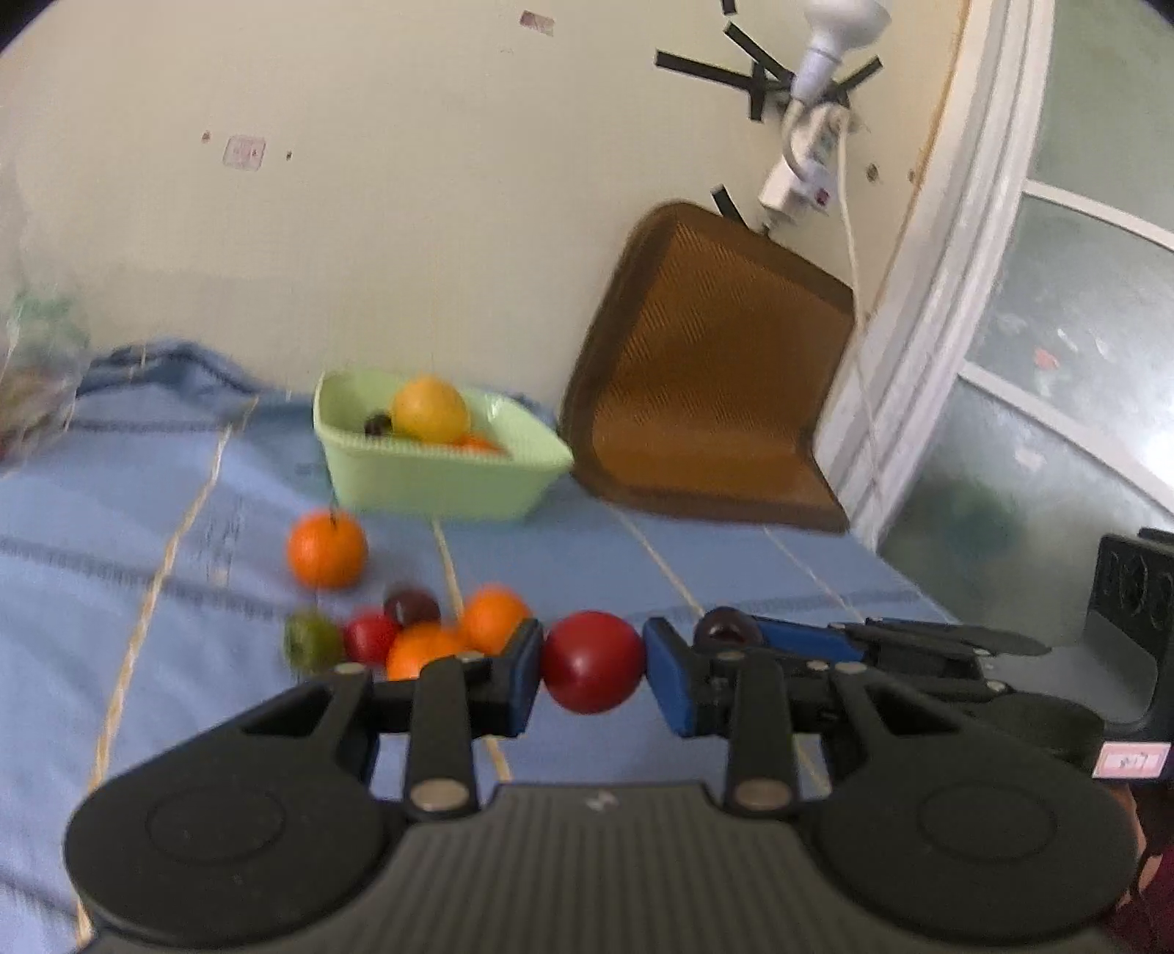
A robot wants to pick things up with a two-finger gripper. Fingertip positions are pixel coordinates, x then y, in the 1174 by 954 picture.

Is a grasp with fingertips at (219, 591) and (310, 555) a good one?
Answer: No

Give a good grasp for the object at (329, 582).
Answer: [[255, 564], [398, 572]]

